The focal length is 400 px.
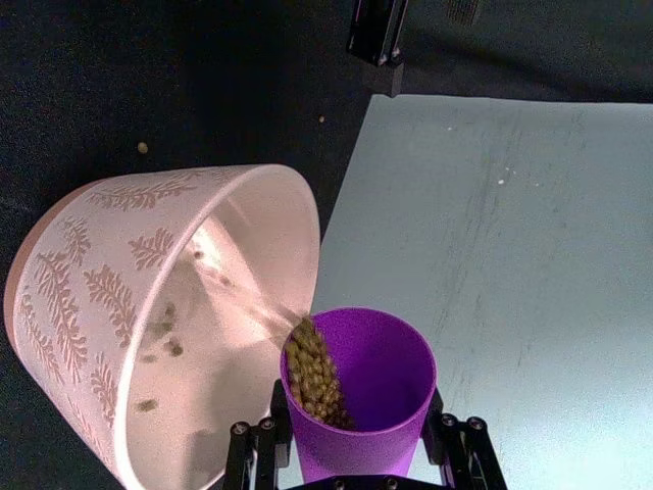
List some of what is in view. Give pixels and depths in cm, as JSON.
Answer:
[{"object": "cup", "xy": [383, 373], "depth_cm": 16.1}, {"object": "mung beans", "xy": [315, 373], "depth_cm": 15.7}, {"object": "bowl", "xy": [112, 246], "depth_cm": 12.1}]

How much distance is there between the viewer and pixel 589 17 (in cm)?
62.0

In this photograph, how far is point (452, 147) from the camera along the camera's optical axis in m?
0.77

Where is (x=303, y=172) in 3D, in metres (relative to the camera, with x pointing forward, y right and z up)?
(0.368, -0.020, 0.067)

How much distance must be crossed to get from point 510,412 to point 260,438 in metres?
0.62

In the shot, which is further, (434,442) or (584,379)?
(584,379)

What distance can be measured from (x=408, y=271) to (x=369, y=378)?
1.888ft

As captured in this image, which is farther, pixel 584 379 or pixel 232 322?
pixel 584 379

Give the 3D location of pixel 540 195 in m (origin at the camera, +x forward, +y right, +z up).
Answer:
(0.703, 0.377, 0.088)

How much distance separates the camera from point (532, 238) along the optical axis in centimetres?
68.8

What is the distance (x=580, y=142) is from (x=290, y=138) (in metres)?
0.62

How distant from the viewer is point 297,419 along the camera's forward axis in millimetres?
134

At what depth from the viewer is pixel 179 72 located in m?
0.20

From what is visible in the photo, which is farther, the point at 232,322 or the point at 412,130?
the point at 412,130

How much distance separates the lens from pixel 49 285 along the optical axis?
130 millimetres

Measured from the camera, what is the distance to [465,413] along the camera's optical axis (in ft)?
2.11

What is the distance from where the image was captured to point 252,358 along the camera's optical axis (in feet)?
0.72

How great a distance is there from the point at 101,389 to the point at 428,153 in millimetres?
745
